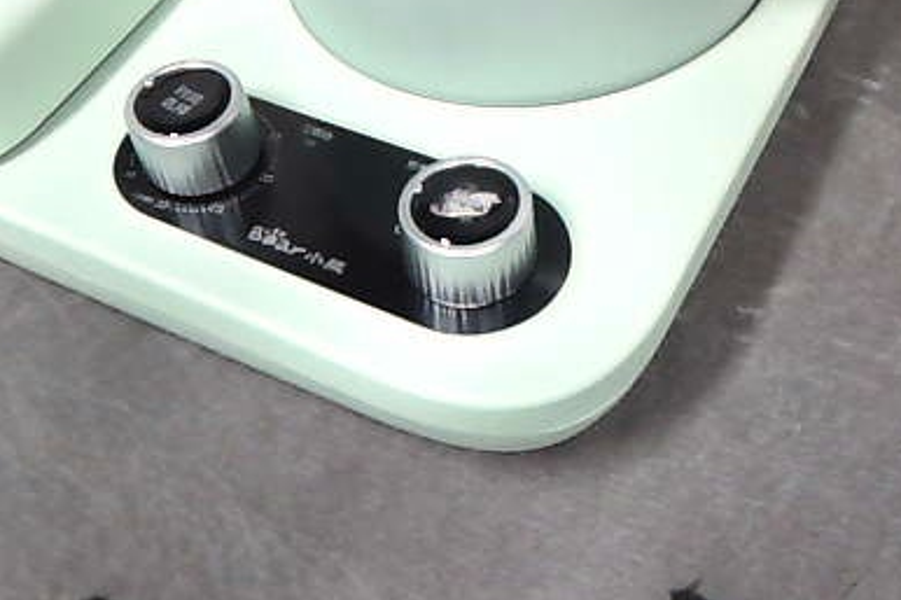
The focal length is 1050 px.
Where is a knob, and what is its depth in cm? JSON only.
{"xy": [192, 124], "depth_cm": 28.1}
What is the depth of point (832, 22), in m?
0.38
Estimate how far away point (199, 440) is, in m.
0.32
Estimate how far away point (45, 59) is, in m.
0.30
